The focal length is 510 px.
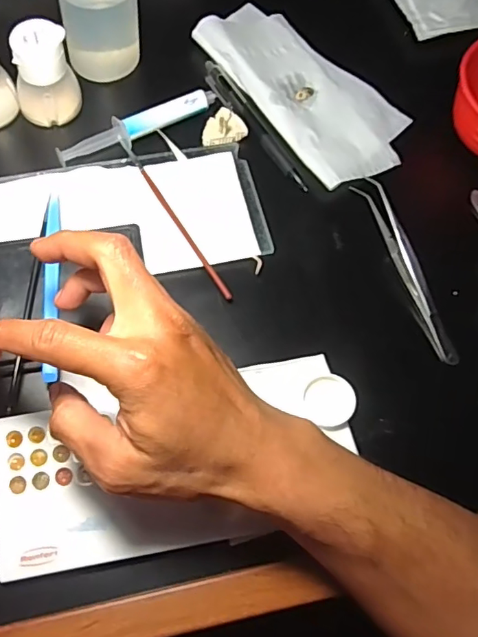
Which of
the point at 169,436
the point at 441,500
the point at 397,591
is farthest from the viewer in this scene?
the point at 441,500

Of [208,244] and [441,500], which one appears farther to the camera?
[208,244]

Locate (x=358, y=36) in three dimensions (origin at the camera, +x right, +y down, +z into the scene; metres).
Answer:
(0.104, -0.254, 0.488)

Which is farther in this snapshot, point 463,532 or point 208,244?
point 208,244

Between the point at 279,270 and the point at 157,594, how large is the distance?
0.738ft

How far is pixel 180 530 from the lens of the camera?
0.29 meters

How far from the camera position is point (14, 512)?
0.28 m

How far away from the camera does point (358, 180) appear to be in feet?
1.35

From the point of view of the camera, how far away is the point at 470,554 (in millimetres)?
261

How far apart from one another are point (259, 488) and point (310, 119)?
31.1 cm

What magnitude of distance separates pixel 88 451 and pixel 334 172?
0.29m

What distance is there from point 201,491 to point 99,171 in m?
0.26

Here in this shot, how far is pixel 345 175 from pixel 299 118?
6.2 centimetres

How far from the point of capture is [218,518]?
295 mm

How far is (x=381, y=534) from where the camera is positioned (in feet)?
0.82

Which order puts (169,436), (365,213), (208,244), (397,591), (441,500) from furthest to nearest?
(365,213)
(208,244)
(441,500)
(397,591)
(169,436)

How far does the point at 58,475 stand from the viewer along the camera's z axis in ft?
0.96

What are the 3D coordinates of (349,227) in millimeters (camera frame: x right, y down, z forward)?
(80, -68, 404)

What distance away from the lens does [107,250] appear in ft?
0.79

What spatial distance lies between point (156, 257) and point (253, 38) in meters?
0.23

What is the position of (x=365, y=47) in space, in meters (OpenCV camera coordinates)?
(0.108, -0.241, 0.481)

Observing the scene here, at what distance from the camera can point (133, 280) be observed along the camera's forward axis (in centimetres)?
23.8
